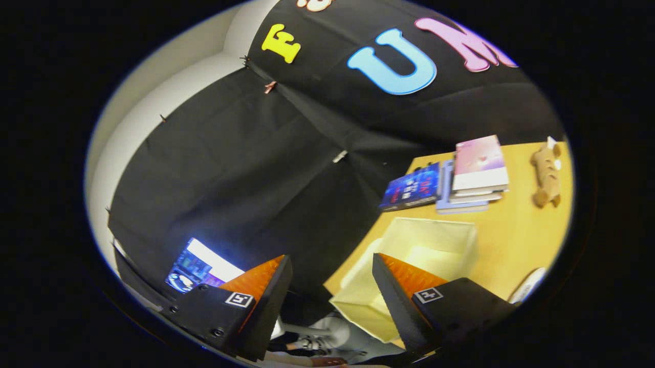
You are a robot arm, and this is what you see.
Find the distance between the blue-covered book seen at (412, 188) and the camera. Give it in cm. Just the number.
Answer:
56.7
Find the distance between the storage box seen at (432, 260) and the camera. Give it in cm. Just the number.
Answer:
34.7
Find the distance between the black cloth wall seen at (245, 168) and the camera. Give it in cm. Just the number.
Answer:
85.7
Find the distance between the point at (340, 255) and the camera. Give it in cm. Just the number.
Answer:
100.2
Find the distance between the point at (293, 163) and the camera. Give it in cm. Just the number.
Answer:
96.6
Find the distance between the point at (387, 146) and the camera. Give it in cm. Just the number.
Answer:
87.6
